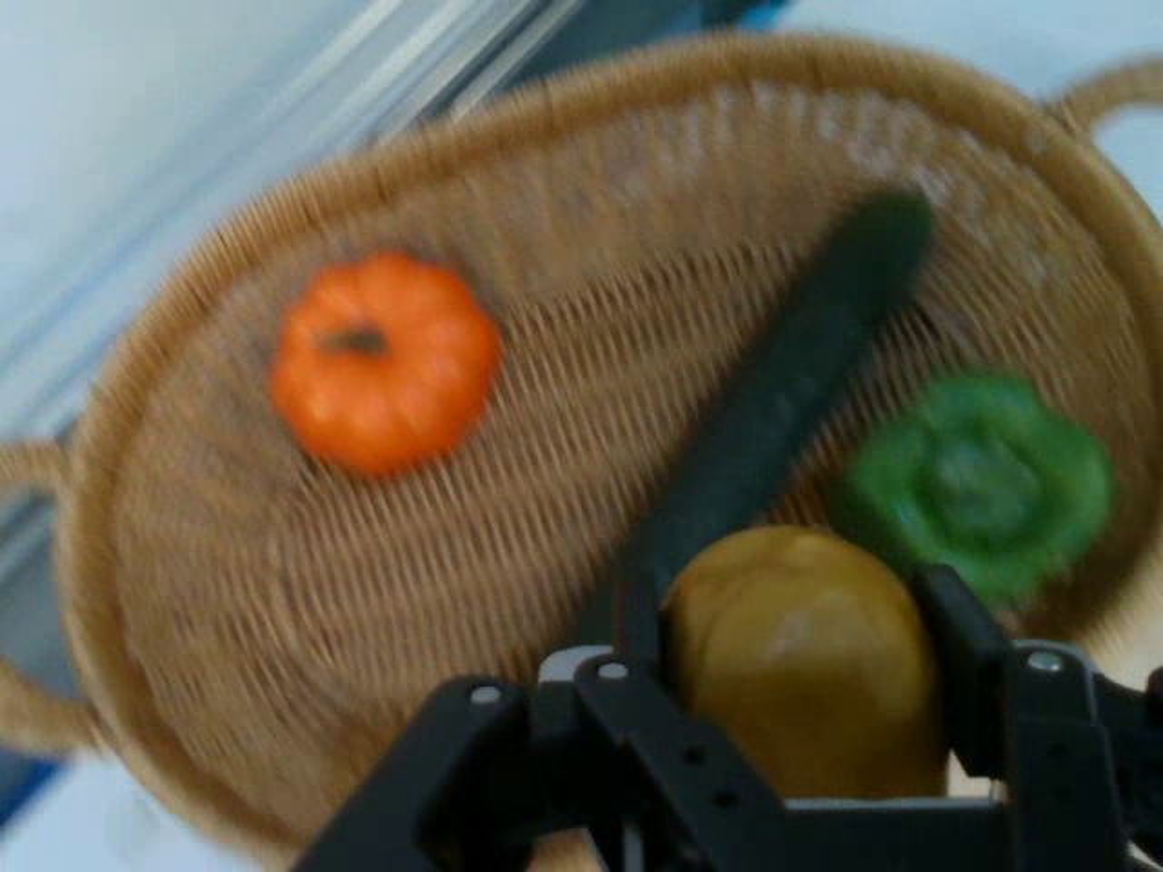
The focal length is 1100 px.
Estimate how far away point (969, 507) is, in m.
0.315
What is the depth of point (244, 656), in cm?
38.4
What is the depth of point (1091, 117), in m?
0.352
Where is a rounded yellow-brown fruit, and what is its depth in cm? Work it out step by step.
Position in the image: (800, 656)
Edge pixels: (677, 675), (930, 654)
Size in the image = sqrt((930 - 677)^2 + (675 - 654)^2) = 254 px
Physical size ≈ 3.6 cm
Distance = focal length * physical size / size in the image = 1100 * 3.6 / 254 = 15.6 cm
